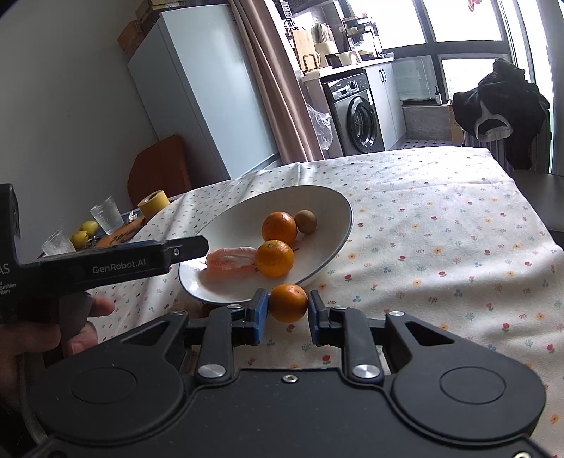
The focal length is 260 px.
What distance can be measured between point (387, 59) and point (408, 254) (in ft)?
8.36

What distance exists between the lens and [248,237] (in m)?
0.35

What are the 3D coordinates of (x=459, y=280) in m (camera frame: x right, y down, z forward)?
(0.144, 0.041, 0.186)

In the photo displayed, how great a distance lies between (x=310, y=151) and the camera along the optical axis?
1.37 meters

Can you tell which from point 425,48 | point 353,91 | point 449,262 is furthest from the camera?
point 425,48

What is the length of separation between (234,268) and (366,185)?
0.23m

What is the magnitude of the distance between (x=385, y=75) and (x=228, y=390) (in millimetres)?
2639

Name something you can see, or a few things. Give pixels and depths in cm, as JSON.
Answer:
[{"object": "wide white ceramic bowl", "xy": [338, 201], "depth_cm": 29.7}, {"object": "peeled pink citrus segment", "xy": [230, 259], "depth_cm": 28.6}, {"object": "small round orange mandarin", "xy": [288, 303], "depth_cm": 12.6}, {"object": "brown kiwi", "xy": [305, 221], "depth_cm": 30.3}]

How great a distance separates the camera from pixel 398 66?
2161mm

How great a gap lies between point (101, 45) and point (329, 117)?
1487 mm

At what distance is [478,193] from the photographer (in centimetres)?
26.9

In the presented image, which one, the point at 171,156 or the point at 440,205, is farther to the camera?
the point at 171,156

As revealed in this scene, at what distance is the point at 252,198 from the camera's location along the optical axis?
0.38 meters

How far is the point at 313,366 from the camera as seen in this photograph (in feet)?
0.59

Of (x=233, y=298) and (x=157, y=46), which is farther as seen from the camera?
(x=157, y=46)

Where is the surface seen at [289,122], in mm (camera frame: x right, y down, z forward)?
(0, -544, 1224)

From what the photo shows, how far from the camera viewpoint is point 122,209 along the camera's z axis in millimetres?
1253

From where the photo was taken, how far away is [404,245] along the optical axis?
0.25 meters
